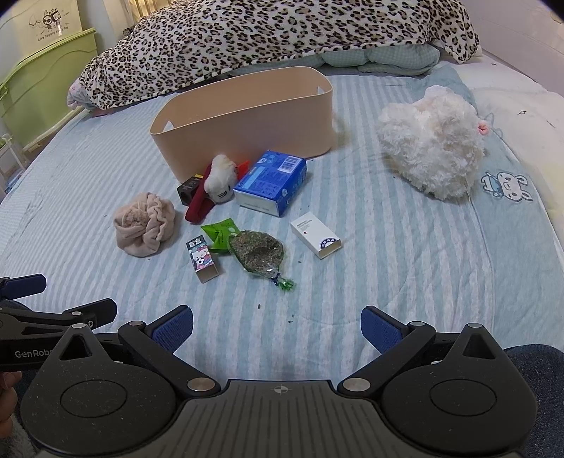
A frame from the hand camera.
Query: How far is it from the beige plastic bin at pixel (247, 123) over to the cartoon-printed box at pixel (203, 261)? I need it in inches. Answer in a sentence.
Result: They're about 7.9 in apart.
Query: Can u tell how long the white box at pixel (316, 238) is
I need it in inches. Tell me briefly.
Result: Best guess, 2.4 in.
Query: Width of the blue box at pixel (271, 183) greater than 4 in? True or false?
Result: False.
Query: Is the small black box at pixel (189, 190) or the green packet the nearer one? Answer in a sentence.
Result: The green packet is nearer the lens.
